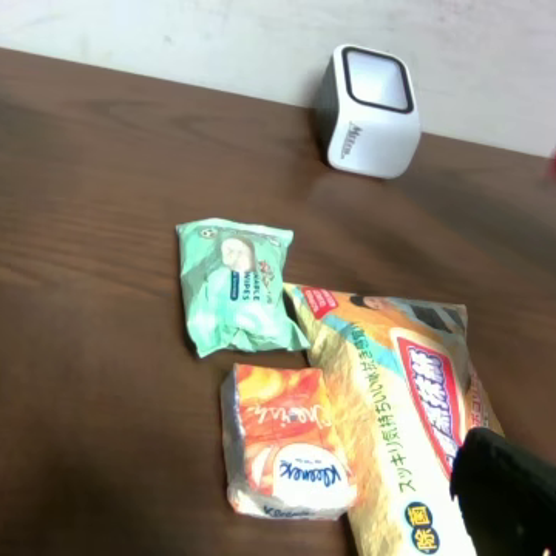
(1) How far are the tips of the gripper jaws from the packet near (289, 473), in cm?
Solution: Roughly 14.6 cm.
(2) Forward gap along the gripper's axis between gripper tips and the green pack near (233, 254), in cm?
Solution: Roughly 22.1 cm.
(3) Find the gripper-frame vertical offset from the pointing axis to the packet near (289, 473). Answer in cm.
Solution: Down 10.6 cm.
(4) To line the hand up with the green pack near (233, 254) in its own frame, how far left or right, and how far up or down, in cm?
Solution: Right 1.4 cm, then down 5.3 cm.
